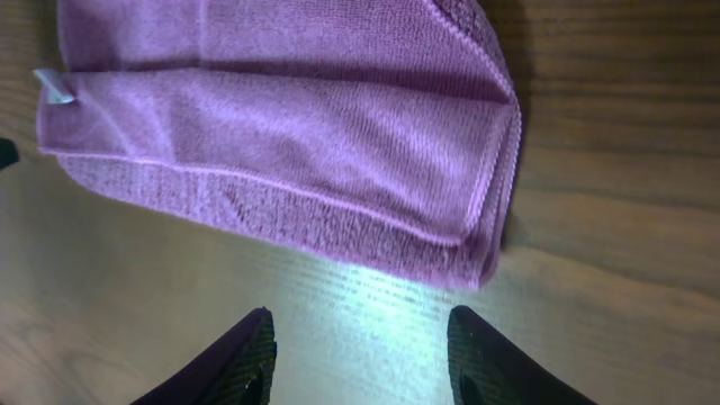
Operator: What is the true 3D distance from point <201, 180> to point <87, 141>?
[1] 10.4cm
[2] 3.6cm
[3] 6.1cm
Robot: 1
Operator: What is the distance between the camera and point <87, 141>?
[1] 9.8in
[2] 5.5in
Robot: 1
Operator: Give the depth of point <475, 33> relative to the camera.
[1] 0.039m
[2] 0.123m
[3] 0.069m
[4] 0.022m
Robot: 2
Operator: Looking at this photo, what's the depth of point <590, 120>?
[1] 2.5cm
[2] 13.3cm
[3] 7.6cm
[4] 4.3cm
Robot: 2
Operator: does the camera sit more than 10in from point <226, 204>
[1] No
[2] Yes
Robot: 1
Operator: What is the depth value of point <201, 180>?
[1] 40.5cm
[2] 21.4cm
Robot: 2
